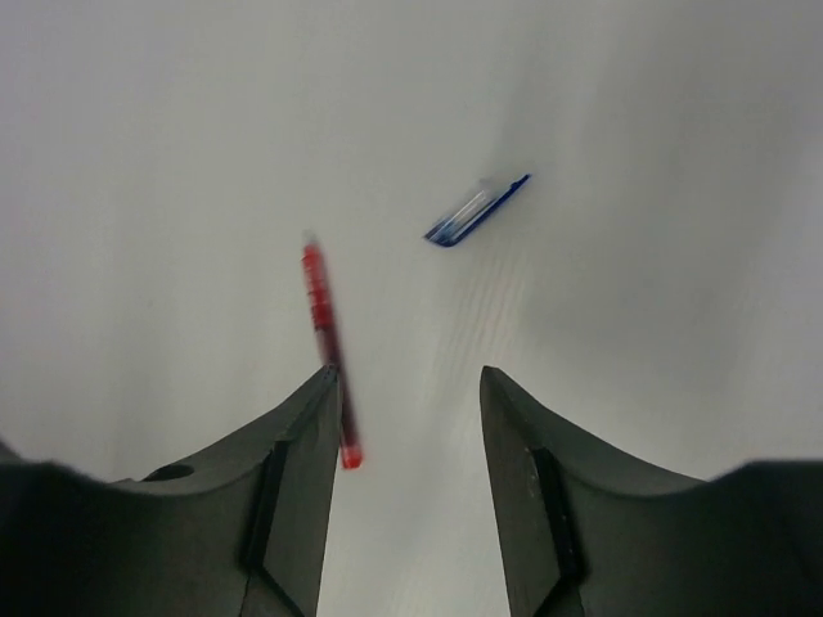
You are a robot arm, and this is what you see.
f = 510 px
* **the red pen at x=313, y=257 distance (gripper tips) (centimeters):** 12.5
